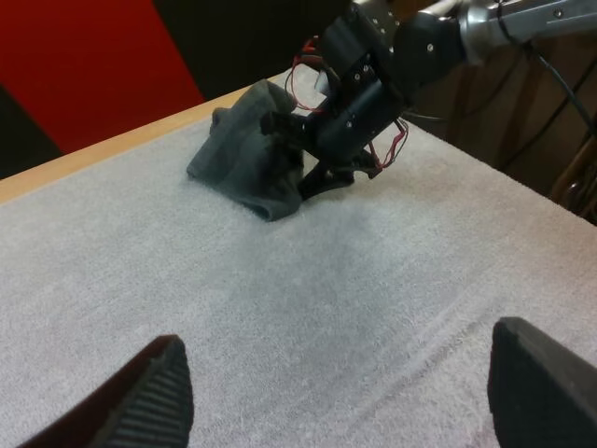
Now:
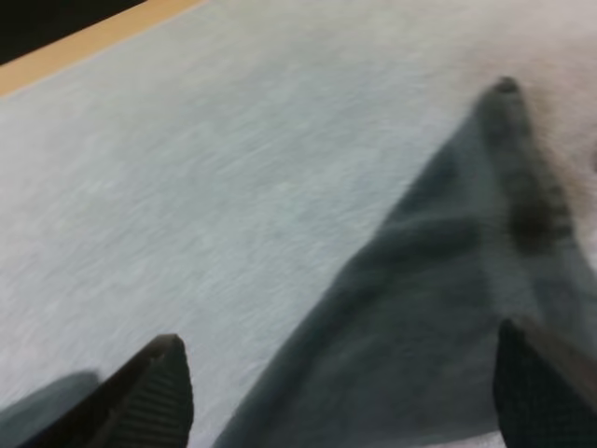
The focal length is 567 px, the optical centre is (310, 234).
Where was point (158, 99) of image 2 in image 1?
[13, 252]
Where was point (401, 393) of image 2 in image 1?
out of view
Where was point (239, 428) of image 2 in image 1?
out of view
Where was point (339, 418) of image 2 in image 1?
out of view
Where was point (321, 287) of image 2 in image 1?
hidden
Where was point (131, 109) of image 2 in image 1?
out of view
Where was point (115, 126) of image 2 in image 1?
out of view
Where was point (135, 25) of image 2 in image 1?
out of view
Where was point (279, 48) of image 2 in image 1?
[130, 203]
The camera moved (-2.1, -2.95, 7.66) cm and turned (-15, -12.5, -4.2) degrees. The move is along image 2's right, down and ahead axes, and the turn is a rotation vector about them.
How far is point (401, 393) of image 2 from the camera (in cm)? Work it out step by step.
In image 1: out of view, so can't triangulate
Estimated depth ≈ 36.3 cm
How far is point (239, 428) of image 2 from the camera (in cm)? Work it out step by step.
In image 1: out of view, so can't triangulate
Estimated depth ≈ 35.7 cm
